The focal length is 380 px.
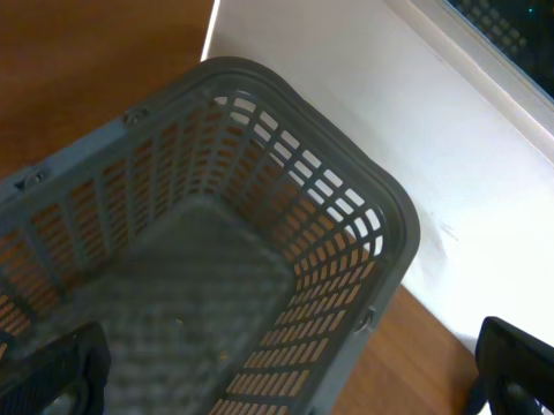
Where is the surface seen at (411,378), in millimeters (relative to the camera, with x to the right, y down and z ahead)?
(234, 299, 638)

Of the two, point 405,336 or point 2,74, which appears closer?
point 2,74

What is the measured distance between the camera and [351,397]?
0.59 m

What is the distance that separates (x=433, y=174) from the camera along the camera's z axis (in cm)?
54.5

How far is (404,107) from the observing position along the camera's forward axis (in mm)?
511

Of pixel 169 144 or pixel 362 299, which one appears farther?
pixel 169 144

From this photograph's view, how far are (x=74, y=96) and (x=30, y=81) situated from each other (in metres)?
0.07

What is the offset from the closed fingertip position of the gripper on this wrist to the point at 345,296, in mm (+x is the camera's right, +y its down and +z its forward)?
(68, 60, 295)

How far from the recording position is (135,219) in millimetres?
488

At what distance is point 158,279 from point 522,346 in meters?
0.51

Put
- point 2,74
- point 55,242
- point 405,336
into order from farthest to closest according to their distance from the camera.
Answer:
point 405,336 > point 2,74 > point 55,242

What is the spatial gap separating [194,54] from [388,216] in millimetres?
454

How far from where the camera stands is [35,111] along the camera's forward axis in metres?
0.48

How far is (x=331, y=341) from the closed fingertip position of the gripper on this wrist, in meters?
0.26

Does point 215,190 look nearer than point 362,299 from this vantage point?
No

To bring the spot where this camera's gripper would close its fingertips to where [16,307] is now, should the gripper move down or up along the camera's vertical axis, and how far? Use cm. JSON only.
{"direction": "down", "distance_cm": 6.7}

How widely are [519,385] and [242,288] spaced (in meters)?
0.51

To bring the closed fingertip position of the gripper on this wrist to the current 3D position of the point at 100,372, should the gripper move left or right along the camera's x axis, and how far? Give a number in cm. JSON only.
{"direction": "left", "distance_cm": 4.7}

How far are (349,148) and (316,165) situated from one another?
5.0cm

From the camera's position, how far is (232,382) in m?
0.50

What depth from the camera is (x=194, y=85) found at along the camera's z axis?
0.39 meters

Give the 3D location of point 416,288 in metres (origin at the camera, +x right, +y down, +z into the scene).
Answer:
(0.270, 0.158, 0.712)

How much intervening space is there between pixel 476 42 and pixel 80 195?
458 mm

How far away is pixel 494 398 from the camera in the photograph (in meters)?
0.08

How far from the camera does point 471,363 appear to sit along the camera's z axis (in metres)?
0.70

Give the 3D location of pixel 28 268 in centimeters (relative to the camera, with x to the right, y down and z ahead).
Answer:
(-23.1, 5.6, 35.8)

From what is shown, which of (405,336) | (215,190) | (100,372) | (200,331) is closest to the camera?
(100,372)
